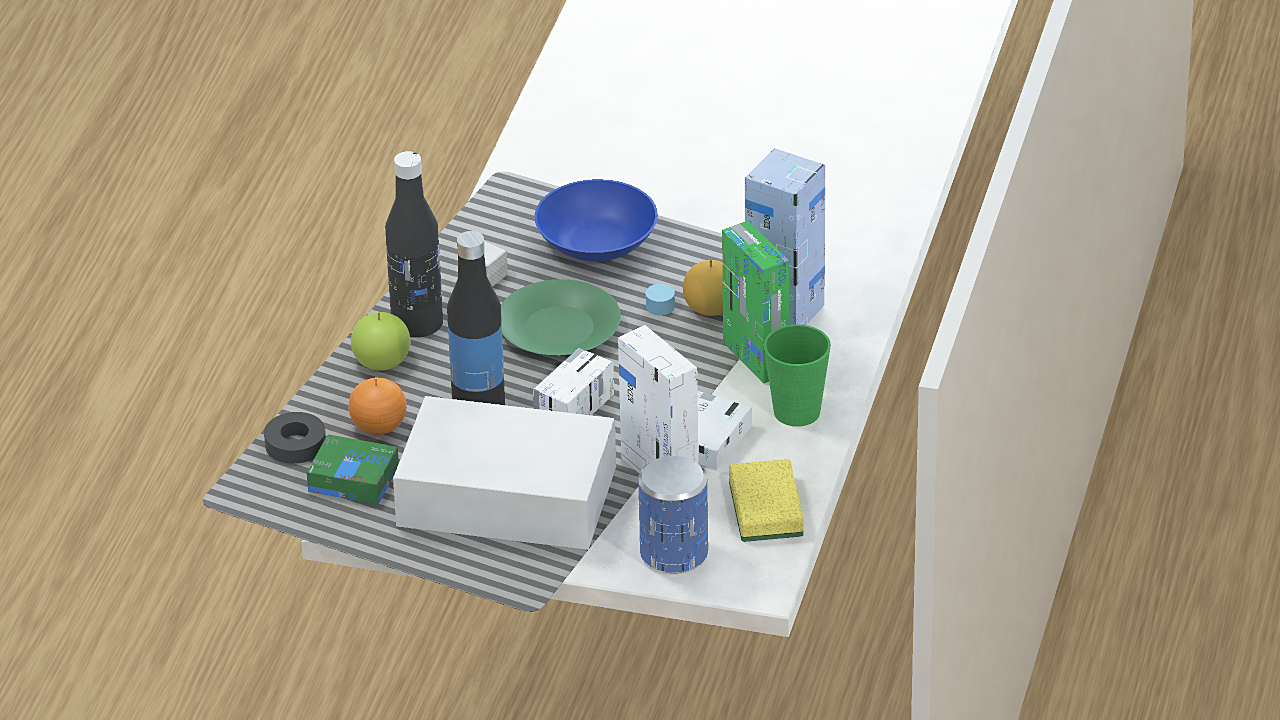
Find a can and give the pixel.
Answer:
(673, 514)

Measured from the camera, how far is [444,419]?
5.322m

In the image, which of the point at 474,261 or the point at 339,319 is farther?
the point at 339,319

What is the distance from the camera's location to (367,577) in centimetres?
614.2

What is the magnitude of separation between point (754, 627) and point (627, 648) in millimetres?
860

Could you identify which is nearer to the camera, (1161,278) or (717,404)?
(717,404)

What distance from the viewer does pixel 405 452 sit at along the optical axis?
5279 millimetres

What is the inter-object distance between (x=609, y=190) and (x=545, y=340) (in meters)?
0.265

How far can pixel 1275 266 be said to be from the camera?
6.618 metres

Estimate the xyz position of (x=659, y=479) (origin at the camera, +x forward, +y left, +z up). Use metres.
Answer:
(5.174, -0.021, -0.128)

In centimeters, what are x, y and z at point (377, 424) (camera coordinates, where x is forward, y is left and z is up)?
(538.1, 29.2, -7.2)

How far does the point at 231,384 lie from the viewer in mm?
6456

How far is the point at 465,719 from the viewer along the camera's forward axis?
5929 mm

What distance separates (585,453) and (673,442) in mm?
97

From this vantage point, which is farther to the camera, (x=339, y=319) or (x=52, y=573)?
(x=339, y=319)

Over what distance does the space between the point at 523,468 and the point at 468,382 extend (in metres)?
0.186

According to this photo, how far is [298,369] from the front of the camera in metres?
6.479

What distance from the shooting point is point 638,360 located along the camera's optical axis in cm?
524.9
